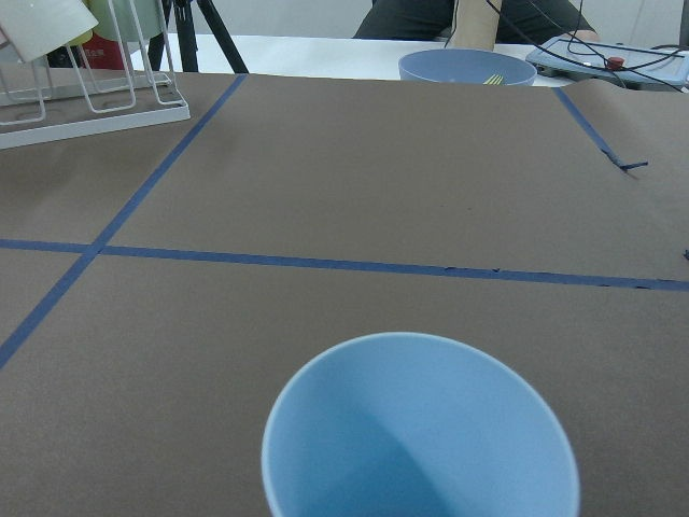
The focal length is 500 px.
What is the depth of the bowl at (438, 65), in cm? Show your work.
Physical span ~ 19.7 cm
Edge pixels: (398, 63), (534, 68)
Span in the image = sqrt((534 - 398)**2 + (68 - 63)**2) = 136 px
Distance from the camera = focal length * physical span / span in the image = 500 * 19.7 / 136 = 72.4 cm
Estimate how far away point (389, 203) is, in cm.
39.7
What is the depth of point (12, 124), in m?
0.494
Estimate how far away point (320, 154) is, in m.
0.466
